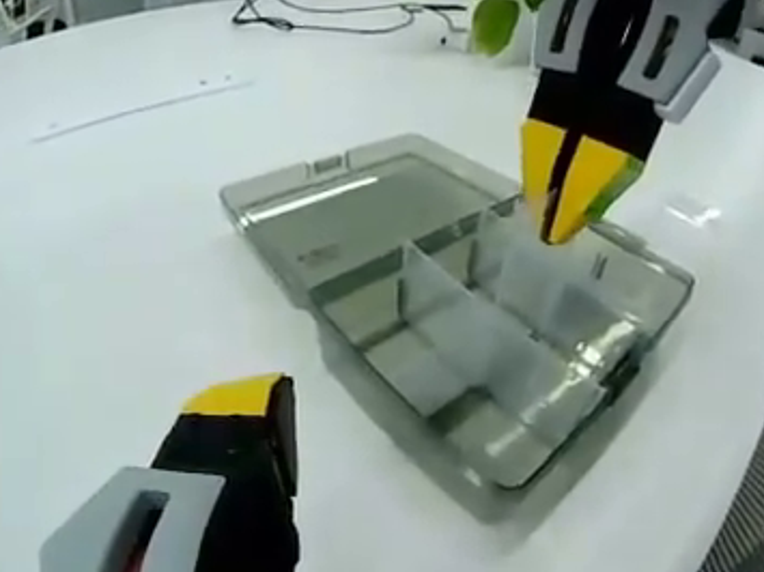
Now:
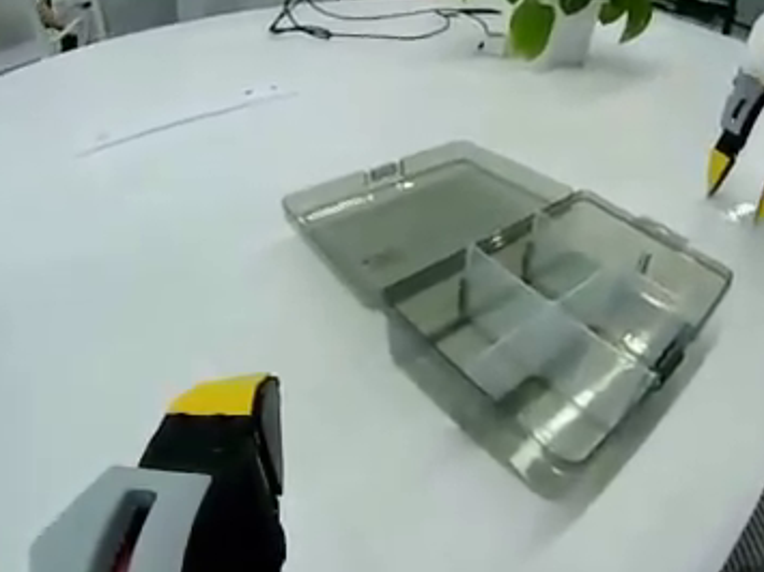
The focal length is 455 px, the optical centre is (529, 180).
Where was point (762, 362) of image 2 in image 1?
[726, 374]
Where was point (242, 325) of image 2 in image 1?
[174, 323]
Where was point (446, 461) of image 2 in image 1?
[378, 477]
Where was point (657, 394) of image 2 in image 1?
[609, 410]
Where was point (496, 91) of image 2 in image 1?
[454, 86]
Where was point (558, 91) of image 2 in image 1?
[517, 87]
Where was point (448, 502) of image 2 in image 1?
[380, 521]
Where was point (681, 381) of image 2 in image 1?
[636, 396]
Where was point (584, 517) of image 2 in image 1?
[530, 540]
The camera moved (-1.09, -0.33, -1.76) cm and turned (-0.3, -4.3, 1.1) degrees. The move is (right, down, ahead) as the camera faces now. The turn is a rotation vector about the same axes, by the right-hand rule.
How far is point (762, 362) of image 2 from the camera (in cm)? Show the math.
Match in image 1: (726, 374)
Lens distortion: too large to triangulate
Depth by eye ~ 24.4 cm
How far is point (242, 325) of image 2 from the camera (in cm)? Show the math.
Match in image 1: (174, 323)
Lens distortion: too large to triangulate
Depth by eye ~ 20.4 cm
